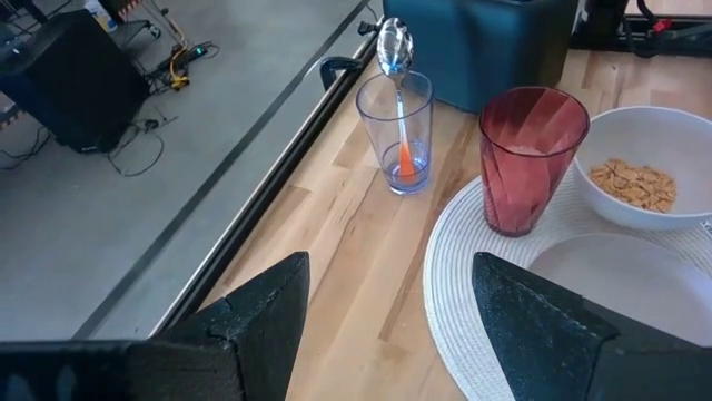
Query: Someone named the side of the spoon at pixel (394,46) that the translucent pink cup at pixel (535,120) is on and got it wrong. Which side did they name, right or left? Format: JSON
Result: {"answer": "left"}
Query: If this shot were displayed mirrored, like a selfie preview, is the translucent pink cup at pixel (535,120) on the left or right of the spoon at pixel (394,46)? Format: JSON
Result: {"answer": "left"}
